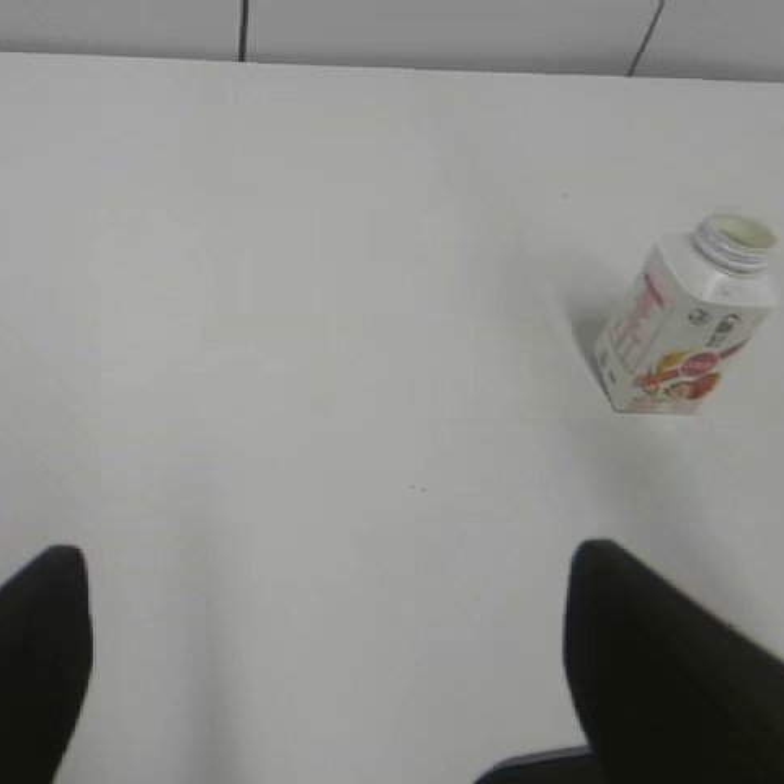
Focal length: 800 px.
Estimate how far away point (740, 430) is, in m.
0.482
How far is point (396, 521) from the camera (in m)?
0.408
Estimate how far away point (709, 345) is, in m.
0.434
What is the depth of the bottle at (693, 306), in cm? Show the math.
Physical size ~ 12.7 cm
Edges: (621, 410), (754, 219)
Size in the image = sqrt((754 - 621)**2 + (410 - 219)**2) = 233 px
Depth = focal length * physical size / size in the image = 800 * 12.7 / 233 = 43.6 cm
